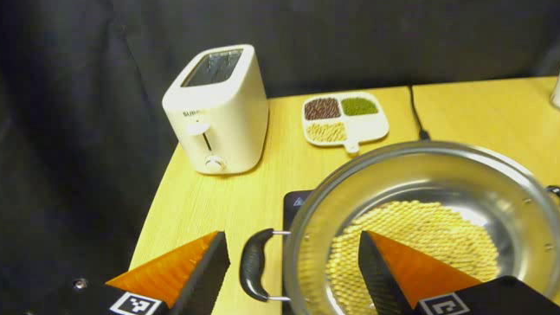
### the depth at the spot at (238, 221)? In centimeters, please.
39

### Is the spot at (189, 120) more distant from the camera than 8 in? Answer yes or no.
Yes

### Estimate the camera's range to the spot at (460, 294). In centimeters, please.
7

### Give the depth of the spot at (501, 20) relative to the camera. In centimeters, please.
38

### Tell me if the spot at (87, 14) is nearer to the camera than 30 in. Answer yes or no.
Yes

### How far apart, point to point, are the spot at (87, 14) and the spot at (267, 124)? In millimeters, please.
449

